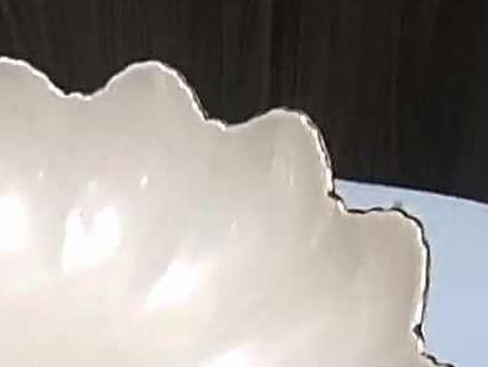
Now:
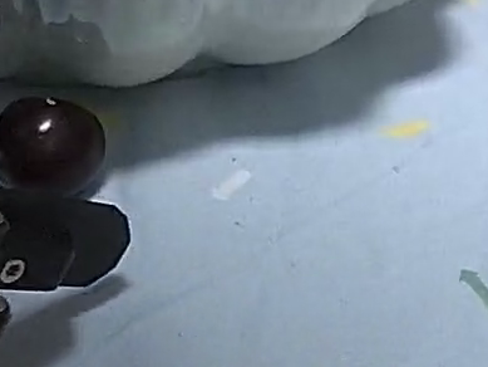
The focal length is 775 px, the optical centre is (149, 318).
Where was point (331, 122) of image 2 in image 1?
out of view
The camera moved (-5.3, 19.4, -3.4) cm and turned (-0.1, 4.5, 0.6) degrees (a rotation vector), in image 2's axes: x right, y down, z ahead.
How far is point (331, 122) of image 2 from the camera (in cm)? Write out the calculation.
Match in image 1: out of view, so can't triangulate
Depth by eye: about 21.8 cm
